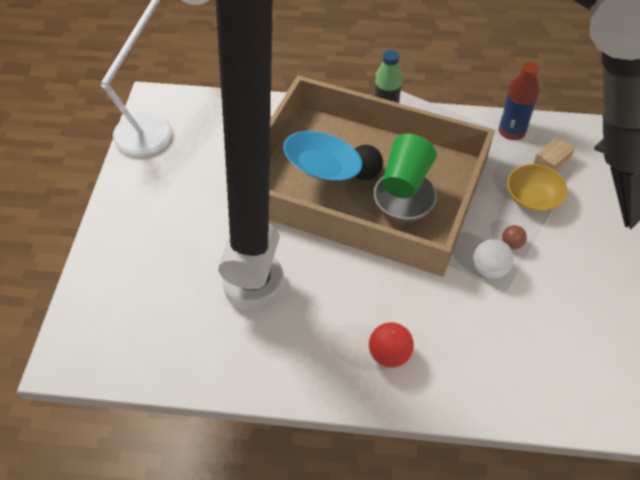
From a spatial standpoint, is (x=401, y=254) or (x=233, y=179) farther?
(x=401, y=254)

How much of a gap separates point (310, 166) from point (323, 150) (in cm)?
6.3

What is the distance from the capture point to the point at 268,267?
3.718ft

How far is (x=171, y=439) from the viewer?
1.861 meters

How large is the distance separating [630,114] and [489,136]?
592 millimetres

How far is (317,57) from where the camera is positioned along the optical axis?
2.731 m

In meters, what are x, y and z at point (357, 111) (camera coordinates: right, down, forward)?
(0.074, -0.254, 1.437)

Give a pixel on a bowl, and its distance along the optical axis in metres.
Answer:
(537, 187), 1.357 metres

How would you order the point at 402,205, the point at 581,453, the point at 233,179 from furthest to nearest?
1. the point at 402,205
2. the point at 581,453
3. the point at 233,179

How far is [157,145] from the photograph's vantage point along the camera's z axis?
55.44 inches

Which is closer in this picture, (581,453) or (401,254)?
(581,453)

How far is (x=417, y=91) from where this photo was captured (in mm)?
2619

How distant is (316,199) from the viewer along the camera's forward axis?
4.412 ft

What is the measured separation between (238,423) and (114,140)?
839mm

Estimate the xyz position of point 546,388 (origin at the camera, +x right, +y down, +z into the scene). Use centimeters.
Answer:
(35.1, 23.0, 112.4)

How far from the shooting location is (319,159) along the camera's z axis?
1.315 metres

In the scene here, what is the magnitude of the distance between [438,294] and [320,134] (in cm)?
37.0

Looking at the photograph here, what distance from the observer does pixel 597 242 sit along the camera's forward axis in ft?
4.224
